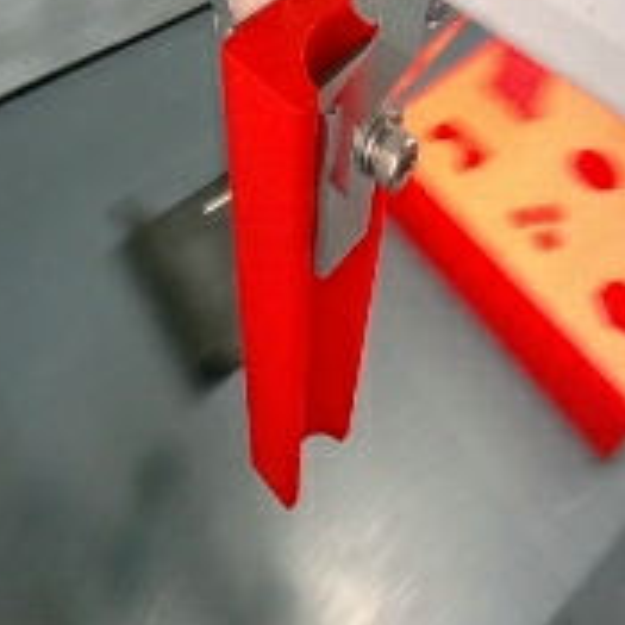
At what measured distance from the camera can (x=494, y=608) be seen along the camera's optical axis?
32.6 centimetres

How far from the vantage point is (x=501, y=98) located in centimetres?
45.3

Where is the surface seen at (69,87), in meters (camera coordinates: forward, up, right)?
(0.497, 0.156, -0.223)

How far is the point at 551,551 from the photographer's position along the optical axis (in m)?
0.343

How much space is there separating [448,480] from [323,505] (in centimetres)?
8.1

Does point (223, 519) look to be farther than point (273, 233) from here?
Yes

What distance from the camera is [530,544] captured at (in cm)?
34.5

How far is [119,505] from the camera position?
0.333m

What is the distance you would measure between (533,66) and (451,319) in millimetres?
186

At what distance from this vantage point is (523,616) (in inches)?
12.81

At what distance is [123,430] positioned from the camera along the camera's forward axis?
0.354 metres

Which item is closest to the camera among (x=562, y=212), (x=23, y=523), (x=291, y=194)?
(x=291, y=194)

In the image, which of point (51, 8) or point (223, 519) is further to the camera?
point (51, 8)

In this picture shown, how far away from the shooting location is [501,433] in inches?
14.82

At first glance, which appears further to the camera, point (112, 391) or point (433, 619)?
point (112, 391)

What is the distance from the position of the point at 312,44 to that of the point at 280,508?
0.252m

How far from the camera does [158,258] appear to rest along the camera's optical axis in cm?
38.1

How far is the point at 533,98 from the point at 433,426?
0.735 ft

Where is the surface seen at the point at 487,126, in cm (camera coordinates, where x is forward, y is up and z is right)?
(43.7, 10.7, 13.4)

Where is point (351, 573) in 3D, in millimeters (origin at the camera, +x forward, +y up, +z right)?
(328, -115, 23)

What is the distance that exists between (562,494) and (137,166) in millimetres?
367

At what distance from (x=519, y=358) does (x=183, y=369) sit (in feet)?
0.765

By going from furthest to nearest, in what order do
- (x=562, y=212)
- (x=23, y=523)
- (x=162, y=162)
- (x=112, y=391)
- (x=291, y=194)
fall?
(x=162, y=162)
(x=562, y=212)
(x=112, y=391)
(x=23, y=523)
(x=291, y=194)
